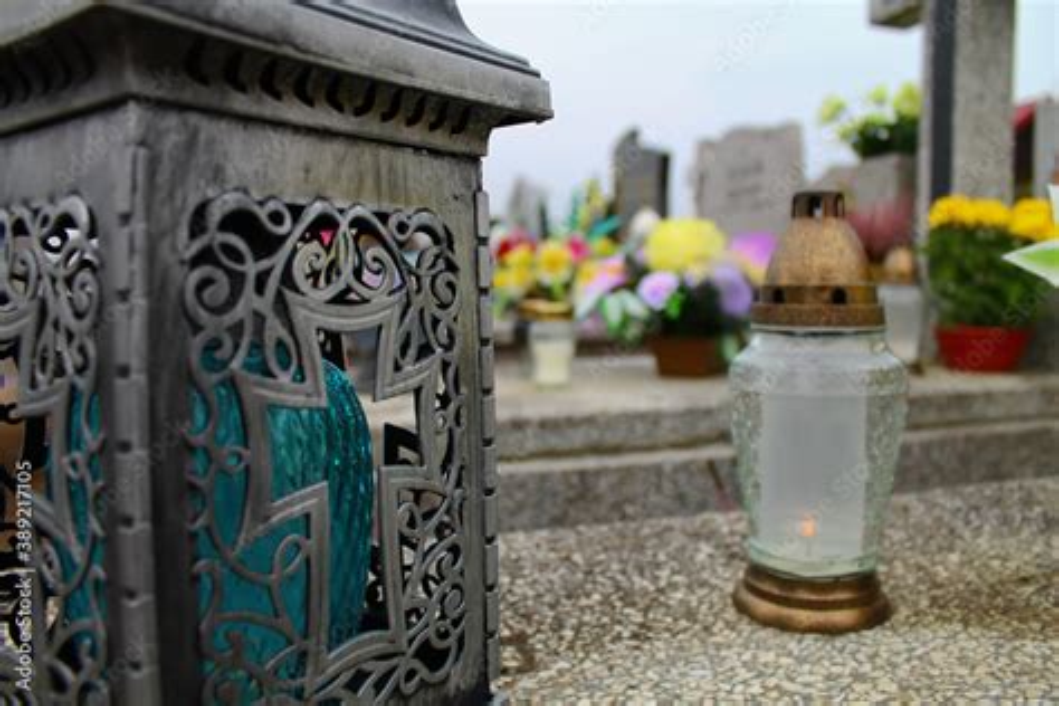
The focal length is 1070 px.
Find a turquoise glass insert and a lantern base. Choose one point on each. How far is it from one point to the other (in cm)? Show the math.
Turquoise glass insert: pixel (291, 472), depth ≈ 53.0 cm
Lantern base: pixel (812, 602), depth ≈ 70.7 cm
Gap across the image ≈ 32.1 cm
Depth gap = 70.7 − 53.0 = 17.7 cm
Total distance = √(gap across the image² + depth gap²) = √(32.1² + 17.7²) = 36.7 cm
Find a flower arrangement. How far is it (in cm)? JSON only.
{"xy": [678, 282], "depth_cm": 142.5}
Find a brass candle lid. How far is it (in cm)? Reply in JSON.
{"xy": [818, 273], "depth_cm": 69.8}
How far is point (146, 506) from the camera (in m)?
0.457
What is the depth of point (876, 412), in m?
0.706
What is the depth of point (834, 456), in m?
0.715
